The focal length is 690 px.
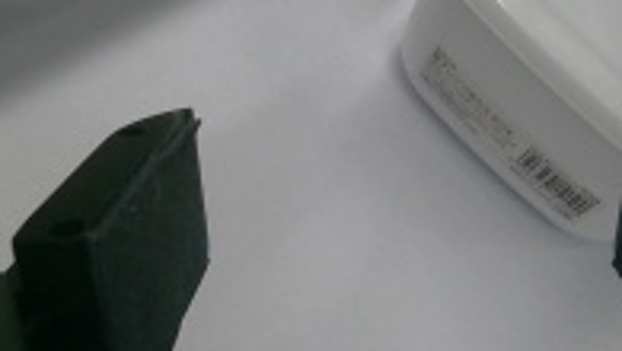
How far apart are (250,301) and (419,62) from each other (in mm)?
89

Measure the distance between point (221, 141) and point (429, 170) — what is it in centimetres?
6.7

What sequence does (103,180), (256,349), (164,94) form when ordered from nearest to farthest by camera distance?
1. (103,180)
2. (256,349)
3. (164,94)

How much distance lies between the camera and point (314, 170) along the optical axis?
217mm

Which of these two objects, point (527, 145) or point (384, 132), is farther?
point (384, 132)

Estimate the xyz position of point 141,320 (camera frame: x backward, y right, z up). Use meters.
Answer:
(-0.087, -0.021, -0.018)

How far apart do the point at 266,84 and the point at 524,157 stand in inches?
3.35

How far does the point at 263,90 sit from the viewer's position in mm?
226

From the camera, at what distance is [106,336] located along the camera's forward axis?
78 mm

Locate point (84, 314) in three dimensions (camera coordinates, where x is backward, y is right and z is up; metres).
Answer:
(-0.077, -0.024, -0.015)

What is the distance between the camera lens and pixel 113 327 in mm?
79

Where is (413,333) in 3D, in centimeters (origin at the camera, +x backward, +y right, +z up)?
(-20.0, 3.0, -4.6)

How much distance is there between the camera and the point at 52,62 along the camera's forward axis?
21.5 cm

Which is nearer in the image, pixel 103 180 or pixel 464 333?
pixel 103 180

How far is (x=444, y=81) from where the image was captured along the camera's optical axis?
20.9 cm

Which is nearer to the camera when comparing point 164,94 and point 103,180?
point 103,180

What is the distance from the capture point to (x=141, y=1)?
9.08 inches

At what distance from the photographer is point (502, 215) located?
223 millimetres

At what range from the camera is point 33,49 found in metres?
0.215

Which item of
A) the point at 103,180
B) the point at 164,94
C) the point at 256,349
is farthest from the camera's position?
the point at 164,94

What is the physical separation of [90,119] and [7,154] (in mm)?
24

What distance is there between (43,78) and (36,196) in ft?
0.125

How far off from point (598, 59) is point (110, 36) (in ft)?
0.478
